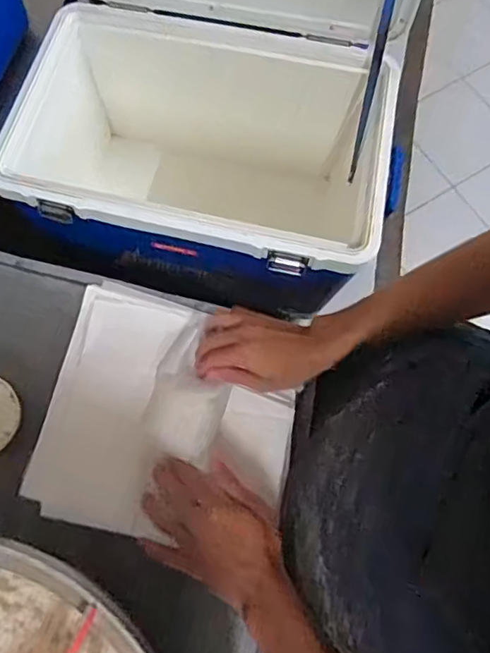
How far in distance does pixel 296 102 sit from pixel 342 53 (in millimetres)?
112

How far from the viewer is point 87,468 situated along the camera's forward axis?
0.678 m

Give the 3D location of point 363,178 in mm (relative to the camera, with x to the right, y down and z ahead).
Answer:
(166, -212, 752)

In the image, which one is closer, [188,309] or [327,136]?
[188,309]

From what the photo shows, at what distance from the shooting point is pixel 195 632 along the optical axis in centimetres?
65.8

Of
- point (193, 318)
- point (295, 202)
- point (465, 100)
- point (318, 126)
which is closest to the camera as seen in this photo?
point (193, 318)

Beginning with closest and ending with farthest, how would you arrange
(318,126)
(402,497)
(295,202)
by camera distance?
(402,497), (318,126), (295,202)

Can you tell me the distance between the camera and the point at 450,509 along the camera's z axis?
0.417 meters

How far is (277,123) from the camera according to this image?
85.6 centimetres

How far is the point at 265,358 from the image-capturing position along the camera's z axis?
635mm

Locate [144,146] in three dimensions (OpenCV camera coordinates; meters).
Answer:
(-0.191, -0.343, 0.964)

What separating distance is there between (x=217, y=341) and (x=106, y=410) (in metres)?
0.172

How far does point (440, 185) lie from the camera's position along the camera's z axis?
1.585 meters

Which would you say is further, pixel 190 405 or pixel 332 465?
pixel 190 405

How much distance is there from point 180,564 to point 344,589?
18.0cm

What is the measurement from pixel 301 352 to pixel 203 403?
0.126 metres

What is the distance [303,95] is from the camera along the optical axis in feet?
2.541

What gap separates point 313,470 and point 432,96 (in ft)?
4.884

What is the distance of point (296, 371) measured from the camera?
63.2cm

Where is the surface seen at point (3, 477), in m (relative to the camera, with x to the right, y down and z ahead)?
(-0.281, 0.167, 0.656)

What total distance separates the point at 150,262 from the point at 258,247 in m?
0.201

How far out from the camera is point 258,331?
2.097 feet

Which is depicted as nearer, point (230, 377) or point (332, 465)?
point (332, 465)
